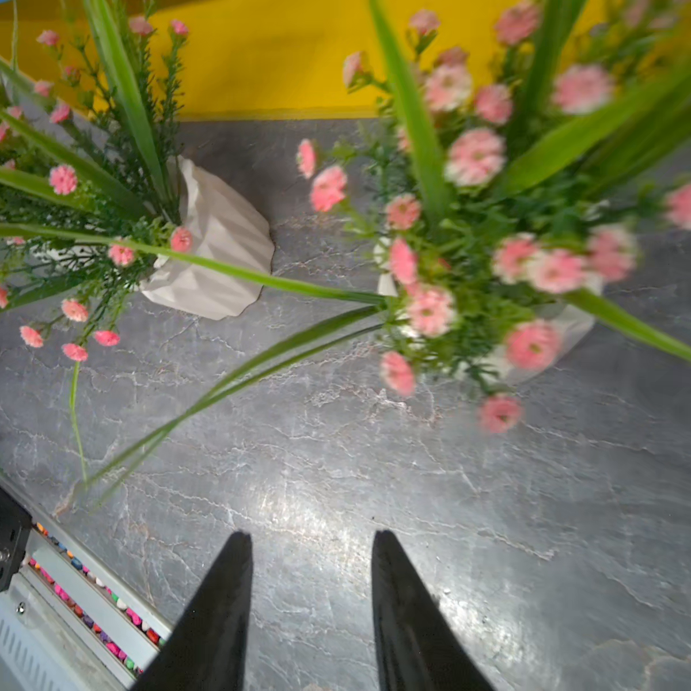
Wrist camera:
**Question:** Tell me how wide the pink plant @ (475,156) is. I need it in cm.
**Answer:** Approximately 1.2 centimetres

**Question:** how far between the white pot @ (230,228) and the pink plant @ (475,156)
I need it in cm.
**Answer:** Approximately 18.8 centimetres

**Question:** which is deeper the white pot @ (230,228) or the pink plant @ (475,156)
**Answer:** The white pot

